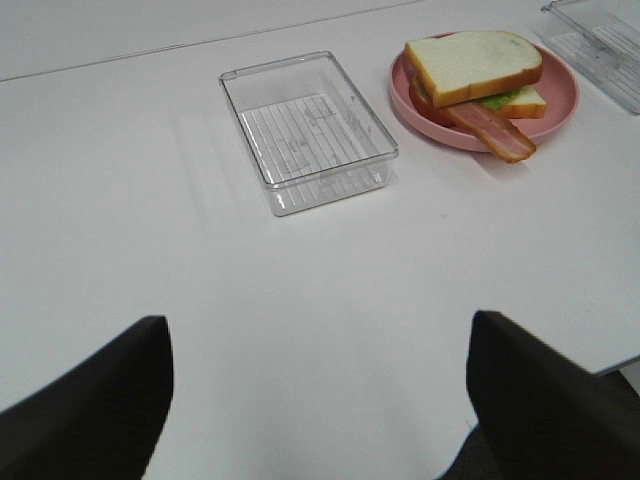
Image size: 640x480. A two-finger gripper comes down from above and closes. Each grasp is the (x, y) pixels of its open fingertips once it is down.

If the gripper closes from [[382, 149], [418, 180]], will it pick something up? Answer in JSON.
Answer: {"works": false, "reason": "finger_hits_object"}

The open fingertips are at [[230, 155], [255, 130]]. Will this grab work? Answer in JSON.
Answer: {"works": false, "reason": "off_balance"}

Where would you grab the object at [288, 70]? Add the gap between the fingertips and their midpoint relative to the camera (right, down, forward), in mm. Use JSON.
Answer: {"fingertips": [[222, 148], [264, 137]], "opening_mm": 47, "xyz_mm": [-80, -80, 526]}

